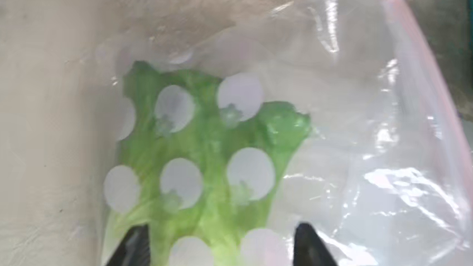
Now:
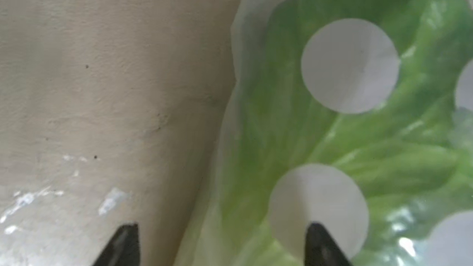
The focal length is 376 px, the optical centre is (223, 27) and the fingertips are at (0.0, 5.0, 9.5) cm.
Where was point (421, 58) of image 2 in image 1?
[146, 104]
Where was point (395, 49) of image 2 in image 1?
[133, 105]
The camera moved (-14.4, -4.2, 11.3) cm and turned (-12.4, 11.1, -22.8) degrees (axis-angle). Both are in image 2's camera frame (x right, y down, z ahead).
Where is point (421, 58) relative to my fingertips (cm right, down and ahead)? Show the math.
In image 1: (146, 104)
Lens distortion: small
Corrected for the turn = (146, 104) rotated by (12.4, -11.1, 22.8) degrees = (60, -27)
Disparity in x = 60 - 421 = -361 px
Pixels from centre = 60 - 223 = -163 px
Depth = (focal length · move right - pixels from centre · move ahead) / disparity = (376 · (-14.4) - (-163) · 11.3) / (-361) = (-5414.4 - (-1841.9)) / (-361) = -3572.5 / (-361) = 9.9 cm
Right of the camera = (x - centre x) · depth / focal length = (421 - 223) · 9.9 / 376 = 5.2 cm
Down from the camera = (y - centre y) · depth / focal length = (58 - 27) · 9.9 / 376 = 0.8 cm
From the fingertips = (right, down, depth) - fingertips = (5.2, 0.8, 9.9) - (0.0, 5.0, 9.5) = (5.2, -4.2, 0.4) cm
Between the fingers? no
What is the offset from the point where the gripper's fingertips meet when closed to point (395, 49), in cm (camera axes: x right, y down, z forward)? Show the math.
In image 1: (133, 105)
Lens distortion: small
Corrected for the turn = (133, 105) rotated by (12.4, -11.1, 22.8) degrees = (45, -31)
Disparity in x = 45 - 395 = -350 px
Pixels from centre = 45 - 223 = -178 px
Depth = (focal length · move right - pixels from centre · move ahead) / disparity = (376 · (-14.4) - (-178) · 11.3) / (-350) = (-5414.4 - (-2011.4)) / (-350) = -3403 / (-350) = 9.7 cm
Right of the camera = (x - centre x) · depth / focal length = (395 - 223) · 9.7 / 376 = 4.4 cm
Down from the camera = (y - centre y) · depth / focal length = (49 - 27) · 9.7 / 376 = 0.6 cm
From the fingertips = (right, down, depth) - fingertips = (4.4, 0.6, 9.7) - (0.0, 5.0, 9.5) = (4.4, -4.4, 0.2) cm
Between the fingers? no
